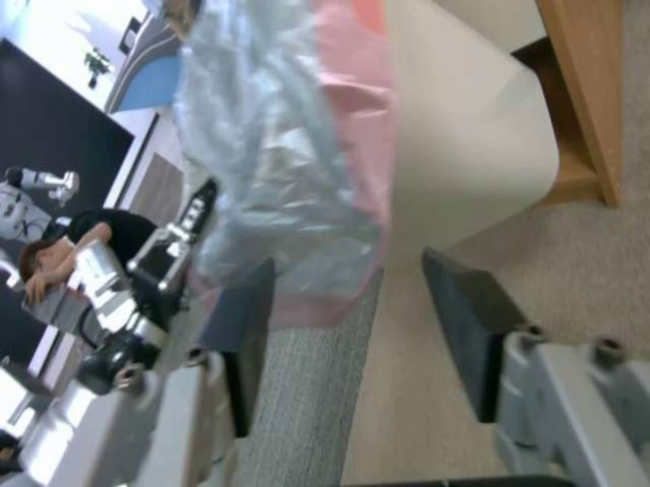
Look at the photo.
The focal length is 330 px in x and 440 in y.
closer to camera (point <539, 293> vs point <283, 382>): point <539, 293>
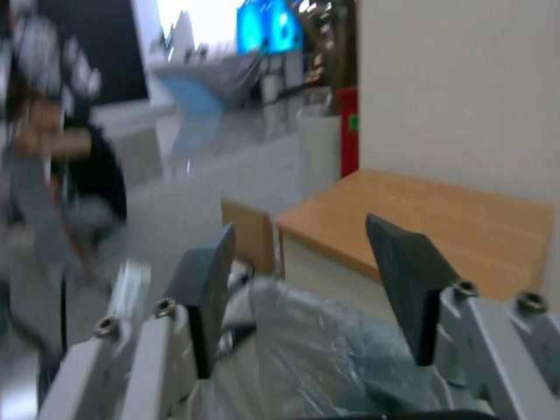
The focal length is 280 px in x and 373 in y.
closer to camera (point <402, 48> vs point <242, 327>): point <242, 327>
